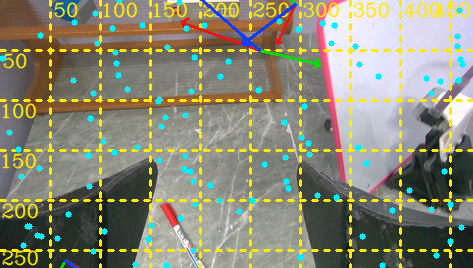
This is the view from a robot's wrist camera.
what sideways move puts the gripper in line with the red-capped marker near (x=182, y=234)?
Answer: 7.7 cm to the left
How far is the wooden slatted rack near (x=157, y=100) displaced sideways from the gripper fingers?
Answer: 15.7 cm to the left
